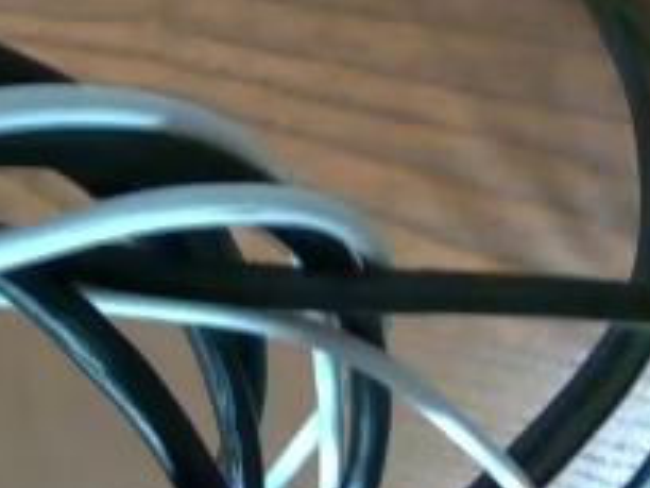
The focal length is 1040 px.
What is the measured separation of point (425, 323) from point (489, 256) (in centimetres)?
2.5

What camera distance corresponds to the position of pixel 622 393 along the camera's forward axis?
8.31 inches

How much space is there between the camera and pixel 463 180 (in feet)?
0.79

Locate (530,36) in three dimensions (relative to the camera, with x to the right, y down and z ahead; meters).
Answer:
(0.042, -0.043, 0.228)

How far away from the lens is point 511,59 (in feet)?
0.76

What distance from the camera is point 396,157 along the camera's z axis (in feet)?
0.82

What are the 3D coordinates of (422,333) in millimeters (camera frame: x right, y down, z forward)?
(23, 22, 256)

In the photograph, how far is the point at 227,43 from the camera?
275 millimetres

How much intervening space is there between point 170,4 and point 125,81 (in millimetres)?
29

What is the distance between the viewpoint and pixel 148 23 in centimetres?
29.2

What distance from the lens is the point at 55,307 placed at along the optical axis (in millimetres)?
93

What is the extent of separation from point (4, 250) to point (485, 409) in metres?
0.18

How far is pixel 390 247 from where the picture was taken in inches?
10.08

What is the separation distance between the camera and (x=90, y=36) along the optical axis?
0.31 m

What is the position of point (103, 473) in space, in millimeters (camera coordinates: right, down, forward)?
(-74, 77, 338)
